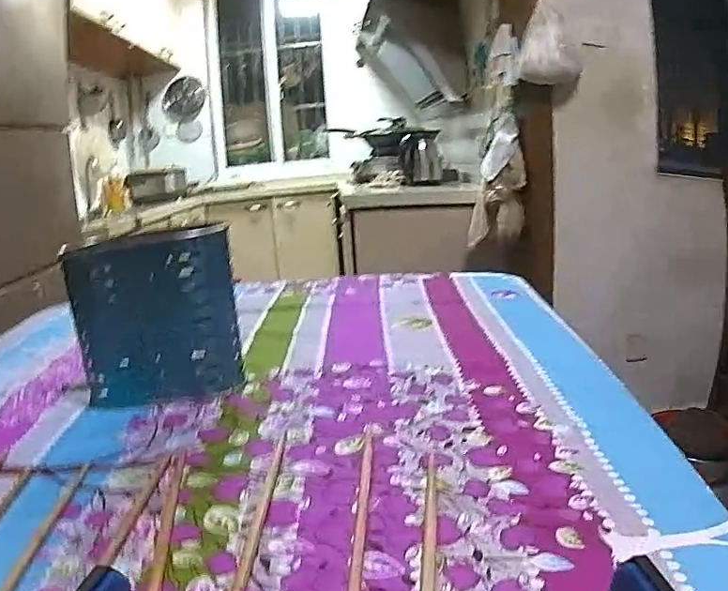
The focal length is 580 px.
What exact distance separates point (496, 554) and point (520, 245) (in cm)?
157.8

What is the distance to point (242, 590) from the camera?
244 millimetres

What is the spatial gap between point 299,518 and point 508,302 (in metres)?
0.478

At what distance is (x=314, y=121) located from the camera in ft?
12.256

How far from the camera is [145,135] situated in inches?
137.97

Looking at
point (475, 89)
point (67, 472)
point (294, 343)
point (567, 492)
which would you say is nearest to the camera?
point (567, 492)

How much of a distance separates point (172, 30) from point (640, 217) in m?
2.958

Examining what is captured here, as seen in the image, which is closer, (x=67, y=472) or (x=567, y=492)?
(x=567, y=492)

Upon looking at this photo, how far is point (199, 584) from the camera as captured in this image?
250 millimetres

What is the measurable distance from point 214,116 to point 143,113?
1.556 feet

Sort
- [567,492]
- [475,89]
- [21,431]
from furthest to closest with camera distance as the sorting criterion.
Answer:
[475,89], [21,431], [567,492]

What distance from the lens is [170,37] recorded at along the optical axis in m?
3.166

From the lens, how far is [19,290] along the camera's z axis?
1118 mm

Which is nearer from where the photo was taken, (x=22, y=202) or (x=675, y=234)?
(x=22, y=202)

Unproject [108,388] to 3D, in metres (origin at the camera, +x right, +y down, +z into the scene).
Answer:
(-0.224, 0.074, 0.465)

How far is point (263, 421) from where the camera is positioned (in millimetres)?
424

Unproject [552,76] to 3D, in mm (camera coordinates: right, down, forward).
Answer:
(513, -635, 1480)

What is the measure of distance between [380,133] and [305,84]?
5.002 feet

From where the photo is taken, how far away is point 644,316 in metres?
1.711

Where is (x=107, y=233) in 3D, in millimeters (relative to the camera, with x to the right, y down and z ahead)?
(-869, -243, 1833)

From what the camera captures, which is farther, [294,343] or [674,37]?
[674,37]

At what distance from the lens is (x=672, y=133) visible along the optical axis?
64.45 inches

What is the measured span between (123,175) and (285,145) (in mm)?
1085
